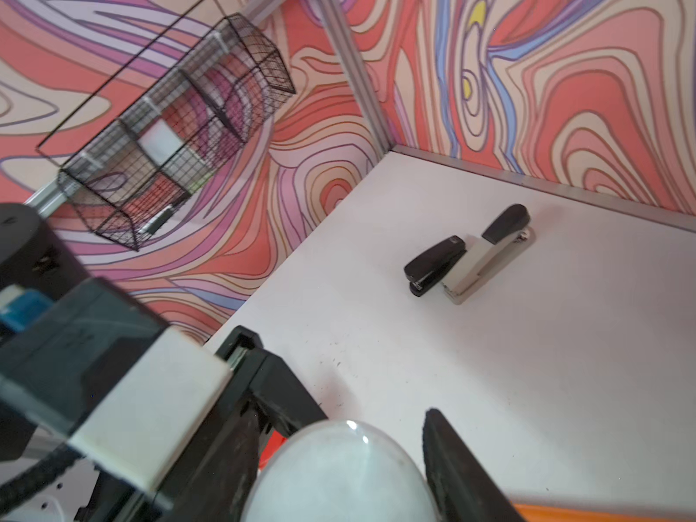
* **the surface at (x=362, y=63)/the surface at (x=447, y=342) closer to camera:** the surface at (x=447, y=342)
* **depth at the surface at (x=92, y=279):** 8.1 centimeters
* **lens-to-surface at (x=405, y=291) distance:** 48.9 centimeters
* **depth to the surface at (x=552, y=98):** 40.7 centimeters
